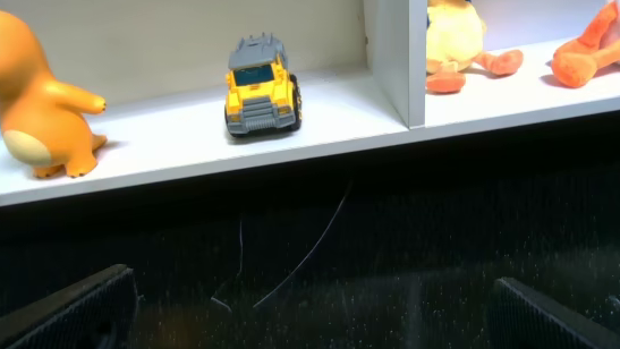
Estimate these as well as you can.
Is the camera more than 20 cm away from point (194, 87)? Answer: yes
Measure point (511, 307) to point (303, 323), straight line. Answer: The segment joining point (511, 307) and point (303, 323) has a length of 20.1 cm.
quick check: point (135, 6) or the yellow truck closer to cam? Answer: The nearer to the camera, of point (135, 6) and the yellow truck, is the yellow truck.
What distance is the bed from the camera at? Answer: I don't see any bed in this image.
